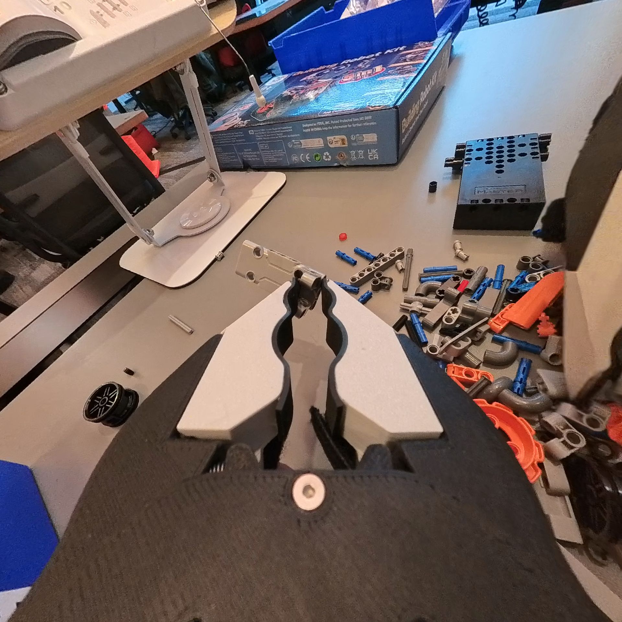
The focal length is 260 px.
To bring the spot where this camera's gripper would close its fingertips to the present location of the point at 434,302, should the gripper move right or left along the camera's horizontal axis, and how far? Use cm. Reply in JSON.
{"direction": "right", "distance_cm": 8.8}

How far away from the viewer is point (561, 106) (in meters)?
0.290

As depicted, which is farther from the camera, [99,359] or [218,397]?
[99,359]

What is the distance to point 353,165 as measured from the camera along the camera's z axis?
1.096 ft

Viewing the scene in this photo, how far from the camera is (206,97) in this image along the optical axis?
3.444 m

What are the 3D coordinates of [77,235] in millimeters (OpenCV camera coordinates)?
(-899, -290, 1005)

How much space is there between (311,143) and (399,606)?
0.399 meters

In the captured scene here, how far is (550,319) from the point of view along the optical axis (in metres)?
0.159

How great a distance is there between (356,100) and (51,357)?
45.2cm

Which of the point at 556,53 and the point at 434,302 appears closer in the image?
the point at 434,302

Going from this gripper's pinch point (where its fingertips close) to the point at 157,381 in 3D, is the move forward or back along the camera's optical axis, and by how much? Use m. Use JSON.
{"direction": "forward", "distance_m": 0.071}

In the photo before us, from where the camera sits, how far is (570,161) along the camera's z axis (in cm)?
23.7

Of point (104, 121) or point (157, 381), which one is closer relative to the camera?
point (157, 381)

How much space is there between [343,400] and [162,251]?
353 millimetres

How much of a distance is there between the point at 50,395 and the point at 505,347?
38.2cm

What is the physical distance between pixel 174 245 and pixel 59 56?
0.184 m

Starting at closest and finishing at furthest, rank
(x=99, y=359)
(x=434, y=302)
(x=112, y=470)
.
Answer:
(x=112, y=470) < (x=434, y=302) < (x=99, y=359)

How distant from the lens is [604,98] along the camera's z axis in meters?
0.276

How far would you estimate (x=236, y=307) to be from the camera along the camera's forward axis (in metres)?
0.249

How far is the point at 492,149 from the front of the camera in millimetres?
240

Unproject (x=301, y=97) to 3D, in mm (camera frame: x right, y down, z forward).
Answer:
(-14, -299, 366)

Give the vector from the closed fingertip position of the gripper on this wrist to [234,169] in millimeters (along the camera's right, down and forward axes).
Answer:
(-130, -227, 294)

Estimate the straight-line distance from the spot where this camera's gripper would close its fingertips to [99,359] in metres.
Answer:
0.245

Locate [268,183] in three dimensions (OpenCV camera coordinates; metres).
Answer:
(-0.061, -0.182, 0.372)

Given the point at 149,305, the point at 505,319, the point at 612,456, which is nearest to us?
the point at 612,456

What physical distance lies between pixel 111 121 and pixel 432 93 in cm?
165.8

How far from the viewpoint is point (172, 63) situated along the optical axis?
0.250 meters
